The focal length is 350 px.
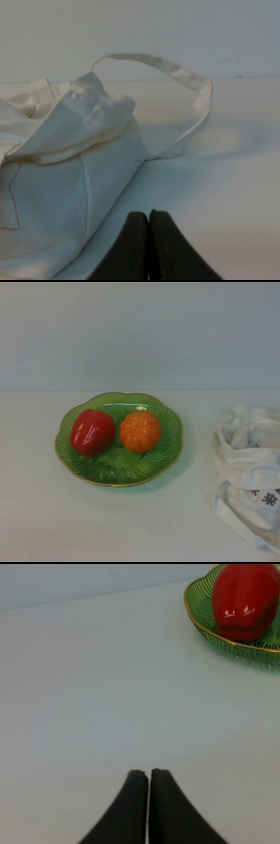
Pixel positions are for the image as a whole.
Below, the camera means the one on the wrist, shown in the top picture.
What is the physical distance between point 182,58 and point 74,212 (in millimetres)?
378

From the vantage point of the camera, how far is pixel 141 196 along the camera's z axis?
34.2cm

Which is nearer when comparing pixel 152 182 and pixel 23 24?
pixel 152 182

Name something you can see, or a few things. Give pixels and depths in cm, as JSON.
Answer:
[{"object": "white cloth bag", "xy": [44, 187], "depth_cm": 24.7}]

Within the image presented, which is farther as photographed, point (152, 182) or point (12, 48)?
point (12, 48)

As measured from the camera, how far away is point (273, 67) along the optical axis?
1.918 ft

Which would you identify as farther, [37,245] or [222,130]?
[222,130]

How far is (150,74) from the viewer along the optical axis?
0.589 metres

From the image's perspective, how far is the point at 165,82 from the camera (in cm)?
57.7

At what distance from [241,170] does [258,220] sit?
74mm

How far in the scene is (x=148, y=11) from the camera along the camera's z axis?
0.522 meters

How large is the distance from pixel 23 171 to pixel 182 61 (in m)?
0.404

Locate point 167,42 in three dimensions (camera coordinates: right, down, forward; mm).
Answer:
(43, -153, 555)

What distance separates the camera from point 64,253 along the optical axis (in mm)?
256

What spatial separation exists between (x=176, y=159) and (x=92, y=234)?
0.146 metres

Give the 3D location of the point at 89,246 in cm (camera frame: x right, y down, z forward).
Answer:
(-4.2, 8.9, 29.2)

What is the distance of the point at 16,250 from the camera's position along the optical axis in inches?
9.19

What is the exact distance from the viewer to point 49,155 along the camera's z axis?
0.836 feet
